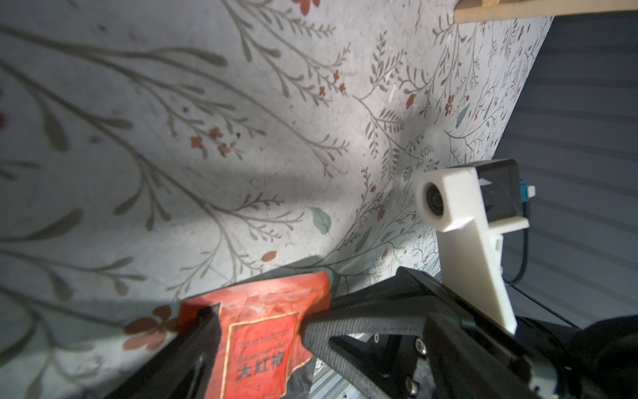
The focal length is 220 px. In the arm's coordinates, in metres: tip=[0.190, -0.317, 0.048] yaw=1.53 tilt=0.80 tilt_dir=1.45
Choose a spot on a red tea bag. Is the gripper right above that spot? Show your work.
Red tea bag: at (264, 308)
Where the gripper would land: (274, 281)
Offset right in the picture ≈ -0.008 m
Offset up in the picture ≈ -0.011 m
Picture right, in the arm's axes = (cos(yaw), sin(yaw)) = (cos(1.53), sin(1.53)) = (0.041, 0.999)
Picture up, in the arm's axes = (-sin(yaw), cos(yaw)) = (-0.999, 0.041)
Move = offset right × picture right + offset up × picture up = -0.008 × (0.041, 0.999) + (-0.011) × (-0.999, 0.041) = (0.011, -0.008) m
Target = tip + move = (0.190, -0.317) + (0.011, -0.008) = (0.201, -0.325) m
Distance to move = √(0.011² + (-0.008)²) = 0.014 m
Lined up (within 0.02 m)? 0.014 < 0.02, so yes
